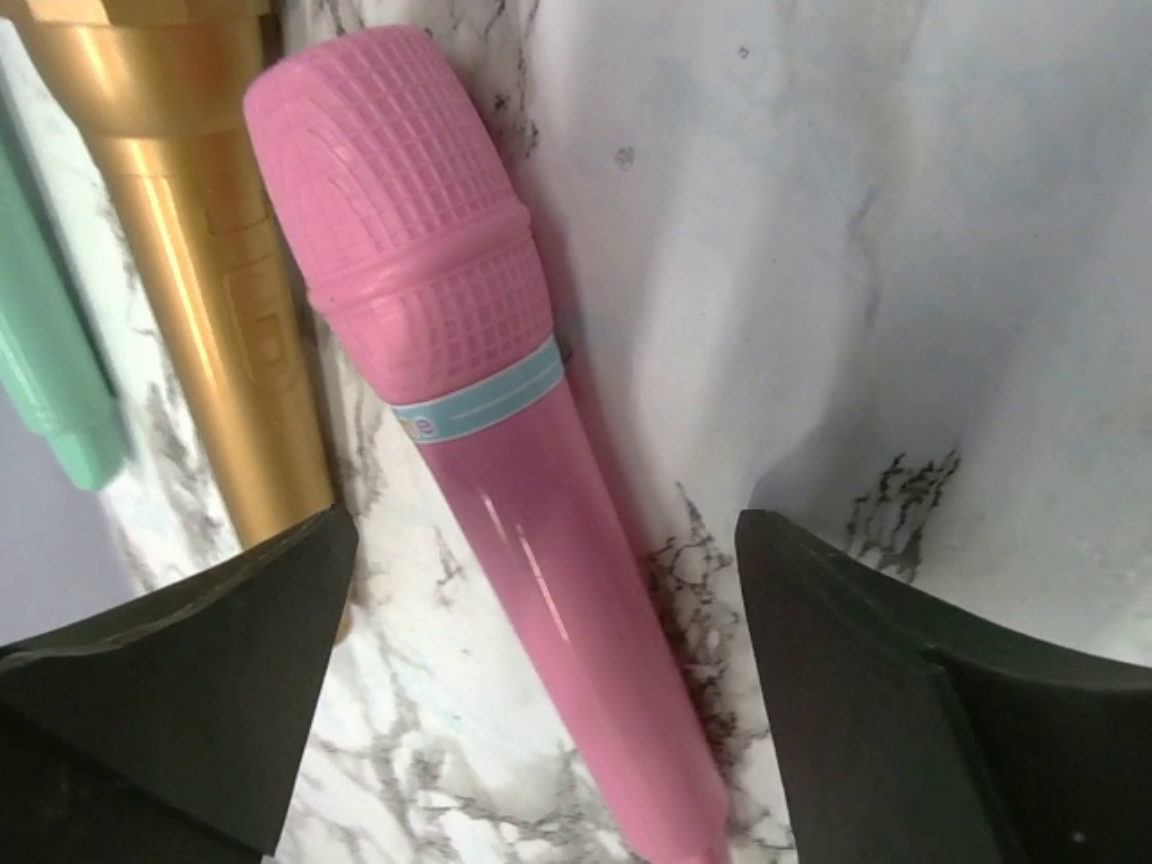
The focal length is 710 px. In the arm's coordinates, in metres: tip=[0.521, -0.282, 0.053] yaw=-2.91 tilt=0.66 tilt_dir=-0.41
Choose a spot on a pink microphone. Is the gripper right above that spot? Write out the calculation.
Pink microphone: at (402, 215)
Going straight down, the gripper lands at: (550, 529)
Offset right in the picture ≈ -0.020 m
Offset up in the picture ≈ 0.064 m
Picture right, in the arm's axes = (cos(yaw), sin(yaw)) = (cos(-2.91), sin(-2.91)) = (-0.973, -0.230)
Picture up, in the arm's axes = (-sin(yaw), cos(yaw)) = (0.230, -0.973)
Move = offset right · picture right + offset up · picture up = -0.020 · (-0.973, -0.230) + 0.064 · (0.230, -0.973) = (0.034, -0.058) m
Target = tip + move = (0.521, -0.282) + (0.034, -0.058) = (0.555, -0.340) m
Length of the move = √(0.034² + (-0.058)²) = 0.067 m
Lined up (within 0.02 m)? 0.067 ≥ 0.02, so no
